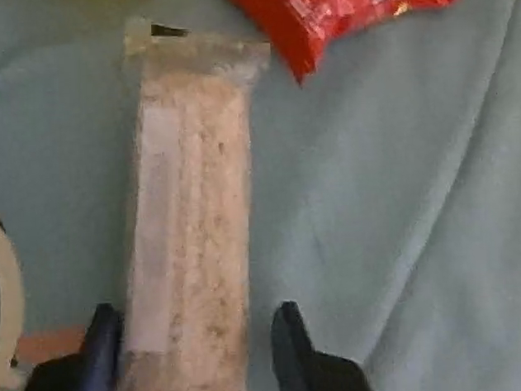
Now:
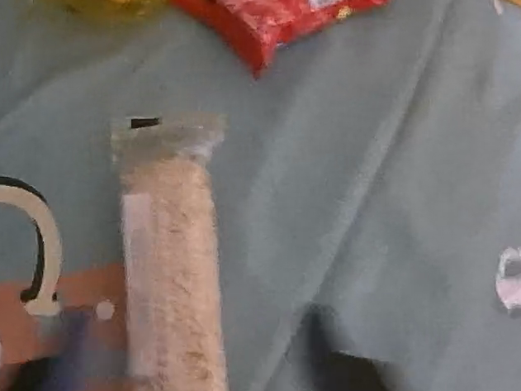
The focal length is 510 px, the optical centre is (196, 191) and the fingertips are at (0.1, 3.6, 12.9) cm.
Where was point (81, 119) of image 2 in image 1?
[60, 114]
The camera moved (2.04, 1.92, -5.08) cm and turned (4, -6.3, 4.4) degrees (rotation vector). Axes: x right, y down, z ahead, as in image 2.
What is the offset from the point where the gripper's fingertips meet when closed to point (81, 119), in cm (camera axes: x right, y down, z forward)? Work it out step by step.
Match in image 1: (60, 114)
Lens distortion: small
With the camera's turn undone = (60, 114) rotated by (-4, 6.3, -4.4) degrees = (115, 160)
Parallax in y = 160 - 119 = 41 px
Pixels from centre = 160 - 191 = -31 px
Depth = (focal length * move down - pixels from centre * move ahead) / parallax = (510 * 1.92 - (-31) * (-5.08)) / 41 = (979.2 - 157.48) / 41 = 821.72 / 41 = 20.0 cm
Right of the camera = (x - centre x) * depth / focal length = (81 - 196) * 20.0 / 510 = -4.5 cm
Down from the camera = (y - centre y) * depth / focal length = (119 - 191) * 20.0 / 510 = -2.8 cm
Offset = (right, down, depth) - fingertips = (-4.5, -2.8, 20.0) - (0.1, 3.6, 12.9) = (-4.6, -6.4, 7.1) cm
Would closing now pinch that exact spot? no
